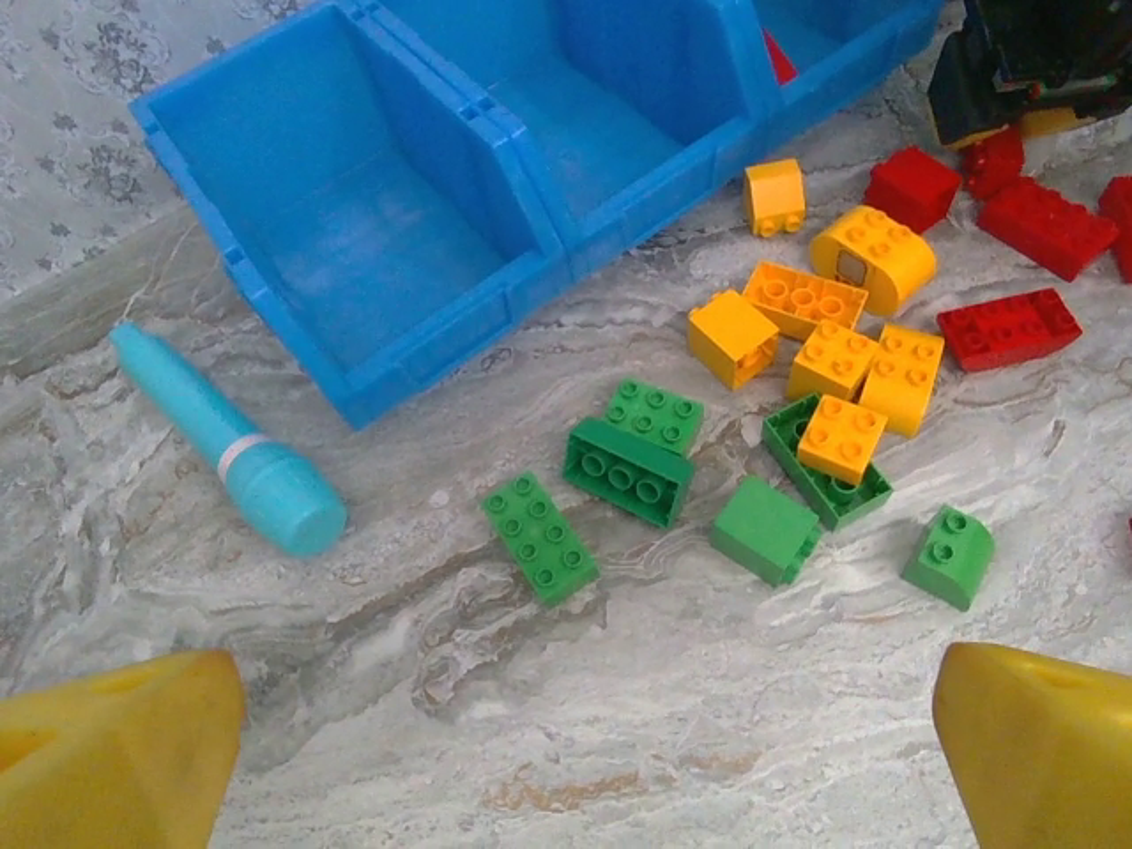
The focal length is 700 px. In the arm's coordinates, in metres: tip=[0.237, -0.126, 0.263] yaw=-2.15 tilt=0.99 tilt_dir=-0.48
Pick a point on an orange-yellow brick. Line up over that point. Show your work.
Orange-yellow brick: at (733, 336)
Going straight down, the gripper lands at: (667, 789)
Gap right in the picture ≈ 0.050 m
Gap up in the picture ≈ 0.214 m
Picture right, in the arm's axes = (cos(yaw), sin(yaw)) = (cos(-2.15), sin(-2.15)) = (-0.547, -0.837)
Picture up, in the arm's axes = (-sin(yaw), cos(yaw)) = (0.837, -0.547)
Move = gap right × picture right + gap up × picture up = 0.050 × (-0.547, -0.837) + 0.214 × (0.837, -0.547) = (0.152, -0.159) m
Goal = tip + move = (0.237, -0.126) + (0.152, -0.159) = (0.389, -0.285) m
Length of the move = √(0.152² + (-0.159)²) = 0.220 m
Lined up already (within 0.02 m)? 0.220 ≥ 0.02, so no
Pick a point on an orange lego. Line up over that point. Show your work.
Orange lego: at (871, 252)
Going straight down, the gripper lands at: (667, 789)
Gap right in the picture ≈ 0.129 m
Gap up in the picture ≈ 0.259 m
Picture right, in the arm's axes = (cos(yaw), sin(yaw)) = (cos(-2.15), sin(-2.15)) = (-0.547, -0.837)
Picture up, in the arm's axes = (-sin(yaw), cos(yaw)) = (0.837, -0.547)
Move = gap right × picture right + gap up × picture up = 0.129 × (-0.547, -0.837) + 0.259 × (0.837, -0.547) = (0.146, -0.250) m
Goal = tip + move = (0.237, -0.126) + (0.146, -0.250) = (0.383, -0.376) m
Length of the move = √(0.146² + (-0.250)²) = 0.290 m
Lined up already (within 0.02 m)? 0.290 ≥ 0.02, so no
